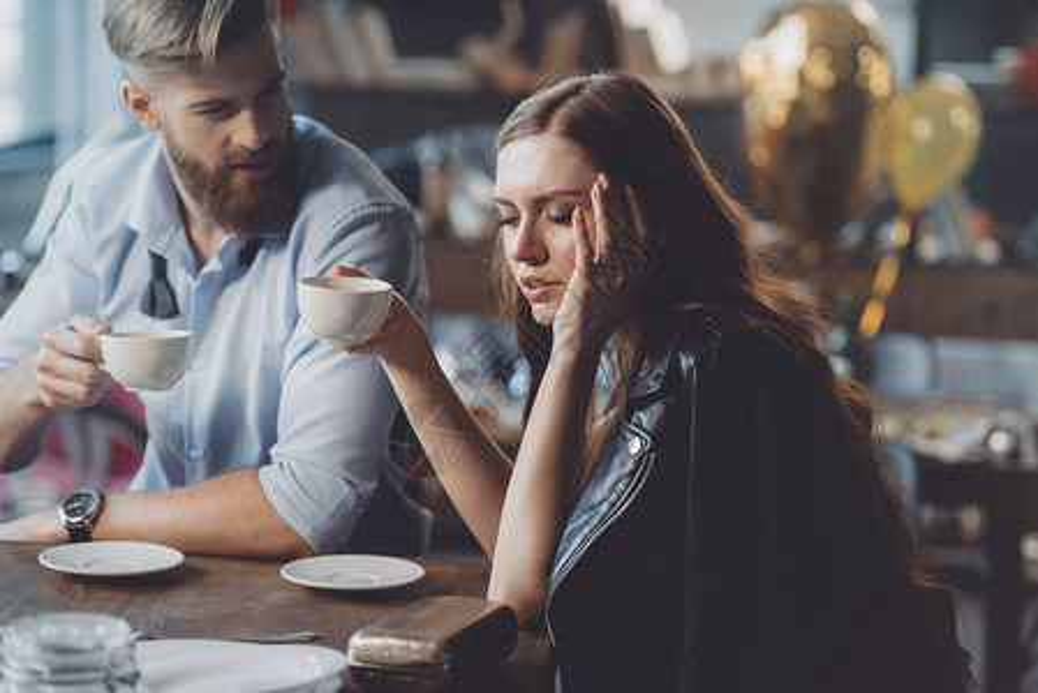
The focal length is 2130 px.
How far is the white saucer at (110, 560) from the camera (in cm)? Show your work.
Endpoints: (37, 559), (184, 559)
Real size ≈ 15.7 cm
Size in pixels = 184 − 37 = 147 px
Distance from the camera = focal length × real size ÷ size in pixels = 2130 × 15.7 ÷ 147 = 227.5 cm
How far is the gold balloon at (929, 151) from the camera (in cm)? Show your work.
Endpoints: (933, 74), (925, 208)
Real size ≈ 33.6 cm
Size in pixels = √((933 − 925)² + (208 − 74)²) = 134 px
Distance from the camera = focal length × real size ÷ size in pixels = 2130 × 33.6 ÷ 134 = 534.1 cm
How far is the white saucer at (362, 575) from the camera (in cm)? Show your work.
Endpoints: (279, 572), (426, 572)
Real size ≈ 15.4 cm
Size in pixels = 426 − 279 = 147 px
Distance from the camera = focal length × real size ÷ size in pixels = 2130 × 15.4 ÷ 147 = 223.1 cm
